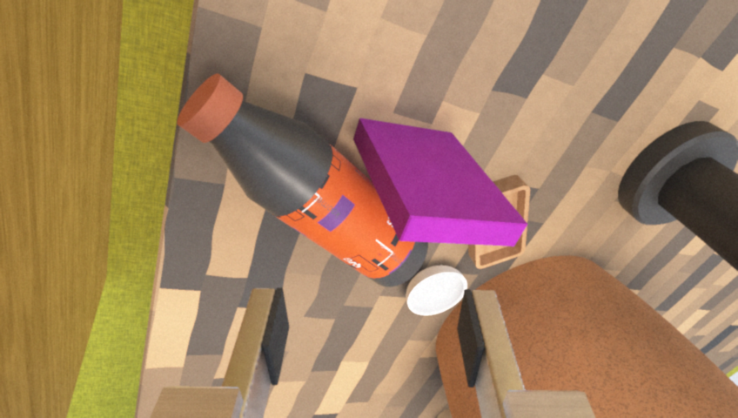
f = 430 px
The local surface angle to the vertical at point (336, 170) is 32 degrees.
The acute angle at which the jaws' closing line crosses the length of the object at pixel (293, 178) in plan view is 51 degrees.
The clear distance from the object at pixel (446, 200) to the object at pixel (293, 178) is 6 millimeters.
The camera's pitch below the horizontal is 49 degrees.
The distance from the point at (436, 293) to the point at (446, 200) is 188 millimeters.
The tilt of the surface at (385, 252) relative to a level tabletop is 12 degrees.
